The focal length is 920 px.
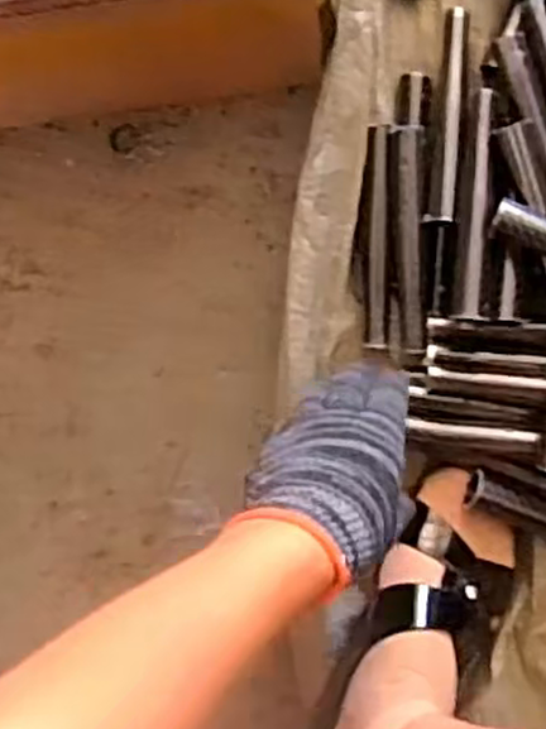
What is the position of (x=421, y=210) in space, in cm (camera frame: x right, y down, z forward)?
(9.7, -10.0, 59.2)

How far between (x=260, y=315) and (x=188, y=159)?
0.121m

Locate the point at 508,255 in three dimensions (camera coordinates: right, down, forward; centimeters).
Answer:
(15.0, -6.9, 57.7)

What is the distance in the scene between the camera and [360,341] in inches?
24.54

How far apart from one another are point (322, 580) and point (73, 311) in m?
0.303

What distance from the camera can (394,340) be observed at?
2.030ft

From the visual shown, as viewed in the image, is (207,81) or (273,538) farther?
(207,81)

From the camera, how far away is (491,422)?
1.946 feet

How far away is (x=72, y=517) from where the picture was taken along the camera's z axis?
2.188 feet

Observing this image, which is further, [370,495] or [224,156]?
[224,156]

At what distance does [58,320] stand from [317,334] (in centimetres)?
18.6

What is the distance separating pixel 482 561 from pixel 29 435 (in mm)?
316

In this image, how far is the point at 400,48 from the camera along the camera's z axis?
629 mm

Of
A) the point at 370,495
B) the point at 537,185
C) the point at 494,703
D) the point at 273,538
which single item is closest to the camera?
the point at 273,538

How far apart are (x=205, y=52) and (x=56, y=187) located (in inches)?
5.56

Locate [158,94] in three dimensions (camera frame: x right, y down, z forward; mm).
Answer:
(-83, -193, 651)

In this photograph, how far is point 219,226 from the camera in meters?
0.647

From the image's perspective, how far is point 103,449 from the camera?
66.3cm

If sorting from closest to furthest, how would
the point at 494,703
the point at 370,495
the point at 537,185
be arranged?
the point at 370,495, the point at 537,185, the point at 494,703

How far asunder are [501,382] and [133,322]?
25.5 cm

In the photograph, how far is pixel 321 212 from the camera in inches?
23.02

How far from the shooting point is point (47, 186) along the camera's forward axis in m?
0.652

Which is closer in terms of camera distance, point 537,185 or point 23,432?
point 537,185
